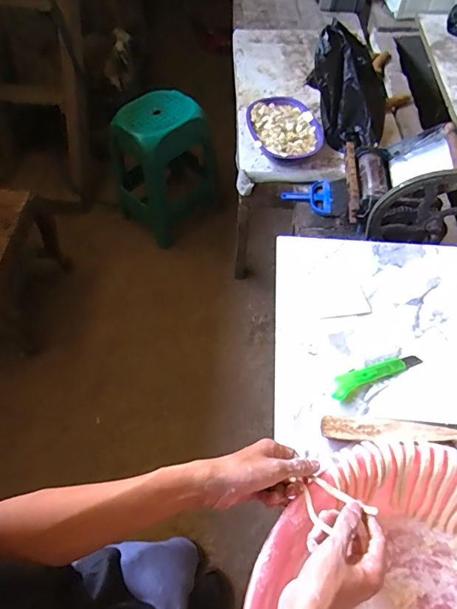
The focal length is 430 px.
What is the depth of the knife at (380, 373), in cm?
69.8
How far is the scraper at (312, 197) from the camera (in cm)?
126.3
